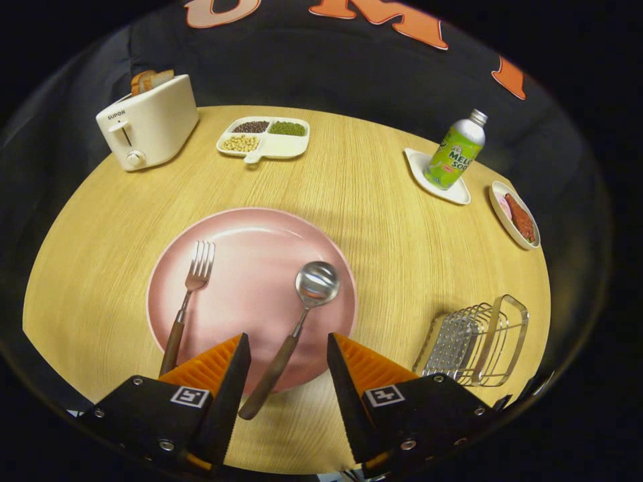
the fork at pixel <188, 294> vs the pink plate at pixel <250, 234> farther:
pink plate
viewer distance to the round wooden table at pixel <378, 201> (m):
0.32
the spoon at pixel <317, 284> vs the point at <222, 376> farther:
spoon at pixel <317, 284>
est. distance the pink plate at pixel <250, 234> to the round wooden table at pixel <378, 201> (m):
0.19
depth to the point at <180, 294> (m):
0.19
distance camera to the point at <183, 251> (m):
0.20
